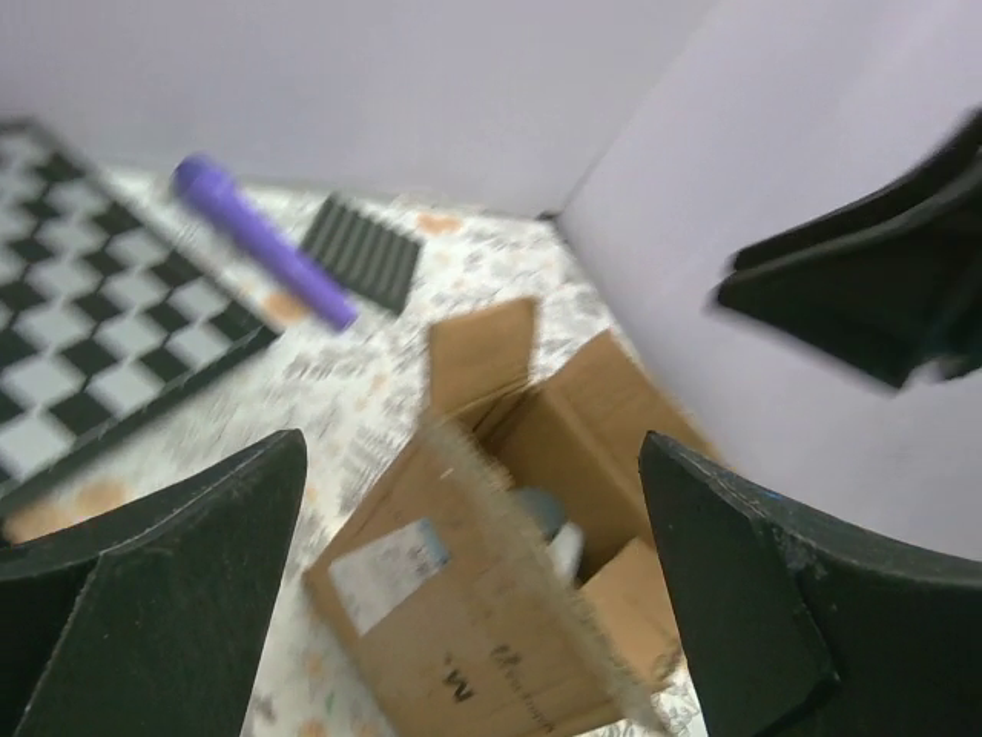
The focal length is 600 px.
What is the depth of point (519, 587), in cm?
27.6
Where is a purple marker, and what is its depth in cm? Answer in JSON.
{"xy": [206, 188], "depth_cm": 59.0}
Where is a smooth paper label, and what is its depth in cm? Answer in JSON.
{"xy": [379, 575], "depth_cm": 35.9}
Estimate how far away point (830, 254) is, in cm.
22.9
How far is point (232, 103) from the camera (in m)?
0.63
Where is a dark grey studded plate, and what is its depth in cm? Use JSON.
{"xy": [365, 254], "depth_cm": 67.5}
